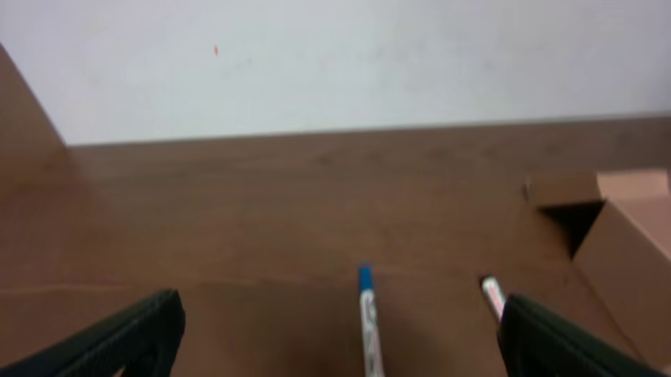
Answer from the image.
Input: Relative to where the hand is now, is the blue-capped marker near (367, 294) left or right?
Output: Right, I think.
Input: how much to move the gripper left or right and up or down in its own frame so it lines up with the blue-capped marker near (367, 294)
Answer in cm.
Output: It's 3.2 cm right and 19.5 cm down.
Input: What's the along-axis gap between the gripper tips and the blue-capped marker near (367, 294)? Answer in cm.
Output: Something like 21.2 cm.
